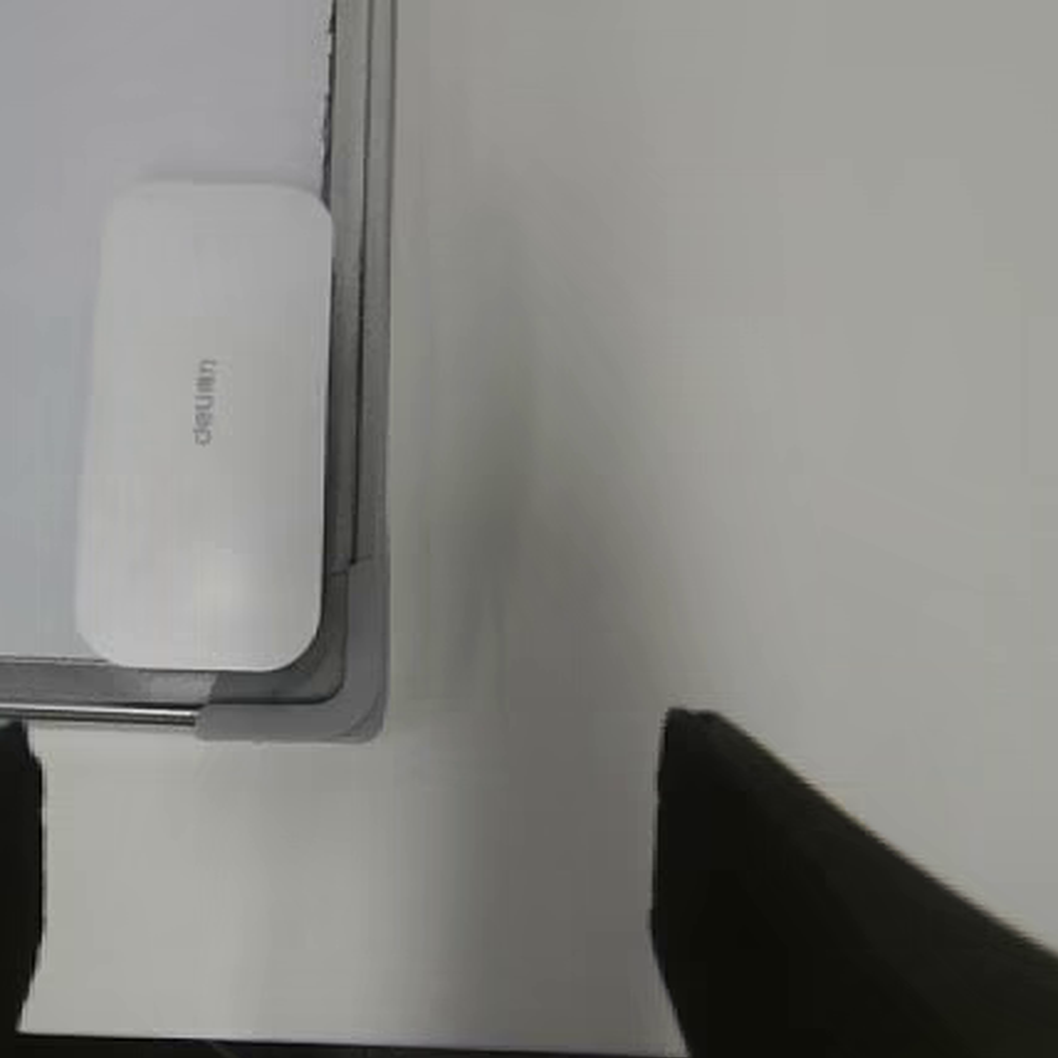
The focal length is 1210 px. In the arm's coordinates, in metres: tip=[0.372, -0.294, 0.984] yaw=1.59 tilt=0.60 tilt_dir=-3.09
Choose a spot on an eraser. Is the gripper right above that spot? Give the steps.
Eraser: at (201, 426)
Where the gripper would land: (347, 773)
Offset right in the image ≈ -0.036 m
Offset up in the image ≈ 0.087 m
Image right, in the arm's axes = (cos(yaw), sin(yaw)) = (cos(1.59), sin(1.59)) = (-0.019, 1.000)
Image up, in the arm's axes = (-sin(yaw), cos(yaw)) = (-1.000, -0.019)
Move = offset right * image right + offset up * image up = -0.036 * (-0.019, 1.000) + 0.087 * (-1.000, -0.019) = (-0.086, -0.038) m
Goal = tip + move = (0.372, -0.294) + (-0.086, -0.038) = (0.286, -0.332) m
Length of the move = sqrt((-0.086)^2 + (-0.038)^2) = 0.094 m
Lined up (within 0.02 m)? 0.094 >= 0.02, so no
